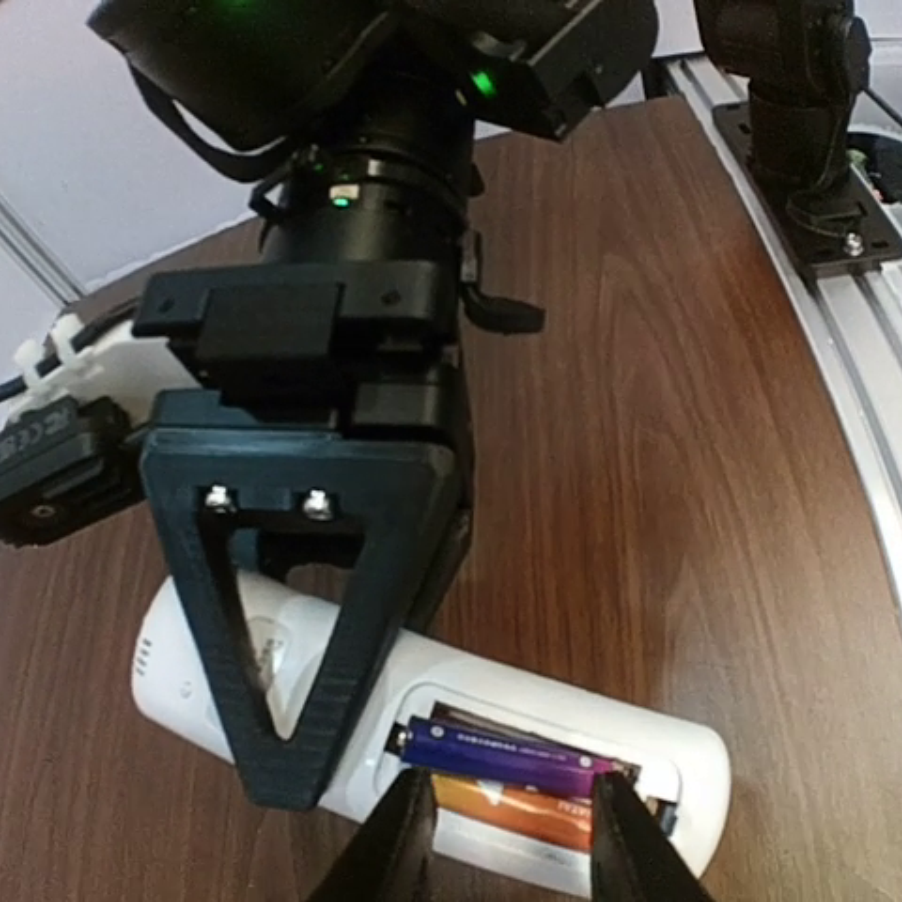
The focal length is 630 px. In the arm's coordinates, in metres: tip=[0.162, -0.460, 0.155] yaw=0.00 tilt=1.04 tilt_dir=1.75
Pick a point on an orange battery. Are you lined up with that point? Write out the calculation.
Orange battery: pixel (538, 814)
Spot straight below the gripper: (552, 807)
Error right in the image ≈ -0.004 m
Error up in the image ≈ -0.001 m
Image right, in the arm's axes = (cos(yaw), sin(yaw)) = (cos(0.00), sin(0.00)) = (1.000, 0.000)
Image up, in the arm's axes = (-sin(yaw), cos(yaw)) = (0.000, 1.000)
Move = error right · image right + error up · image up = -0.004 · (1.000, 0.000) + (-0.001) · (0.000, 1.000) = (-0.004, -0.001) m
New position = tip + move = (0.162, -0.460) + (-0.004, -0.001) = (0.158, -0.461) m
Distance to move = √((-0.004)² + (-0.001)²) = 0.004 m
Lined up (within 0.02 m)? 0.004 < 0.02, so yes
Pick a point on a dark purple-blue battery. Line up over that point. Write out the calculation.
Dark purple-blue battery: pixel (517, 760)
Spot straight below the gripper: (552, 807)
Error right in the image ≈ -0.006 m
Error up in the image ≈ 0.010 m
Image right, in the arm's axes = (cos(yaw), sin(yaw)) = (cos(0.00), sin(0.00)) = (1.000, 0.000)
Image up, in the arm's axes = (-sin(yaw), cos(yaw)) = (0.000, 1.000)
Move = error right · image right + error up · image up = -0.006 · (1.000, 0.000) + 0.010 · (0.000, 1.000) = (-0.006, 0.010) m
New position = tip + move = (0.162, -0.460) + (-0.006, 0.010) = (0.156, -0.450) m
Distance to move = √((-0.006)² + 0.010²) = 0.012 m
Already lined up (within 0.02 m)? 0.012 < 0.02, so yes
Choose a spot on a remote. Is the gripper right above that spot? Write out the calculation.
Remote: pixel (684, 756)
Spot straight below the gripper: (552, 807)
Error right in the image ≈ 0.026 m
Error up in the image ≈ 0.010 m
Image right, in the arm's axes = (cos(yaw), sin(yaw)) = (cos(0.00), sin(0.00)) = (1.000, 0.000)
Image up, in the arm's axes = (-sin(yaw), cos(yaw)) = (0.000, 1.000)
Move = error right · image right + error up · image up = 0.026 · (1.000, 0.000) + 0.010 · (0.000, 1.000) = (0.026, 0.010) m
New position = tip + move = (0.162, -0.460) + (0.026, 0.010) = (0.188, -0.450) m
Distance to move = √(0.026² + 0.010²) = 0.028 m
Lined up (within 0.02 m)? 0.028 ≥ 0.02, so no
